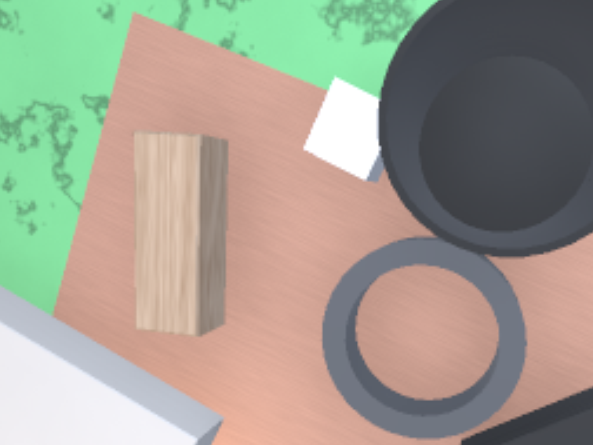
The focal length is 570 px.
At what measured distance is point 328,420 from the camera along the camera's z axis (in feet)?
1.017

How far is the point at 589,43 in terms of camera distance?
20.6 cm

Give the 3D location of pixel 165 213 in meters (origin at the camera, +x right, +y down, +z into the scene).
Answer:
(-0.063, -0.003, 0.298)

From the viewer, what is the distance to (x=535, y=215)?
0.268 m

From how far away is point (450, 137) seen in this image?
28.0 cm

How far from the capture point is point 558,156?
0.865ft

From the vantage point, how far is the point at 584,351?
26.5 centimetres

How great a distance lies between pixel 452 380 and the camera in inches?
11.29

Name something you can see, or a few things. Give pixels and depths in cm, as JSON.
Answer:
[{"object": "mug", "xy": [528, 116], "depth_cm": 26.8}]

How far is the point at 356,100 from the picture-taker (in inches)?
10.54
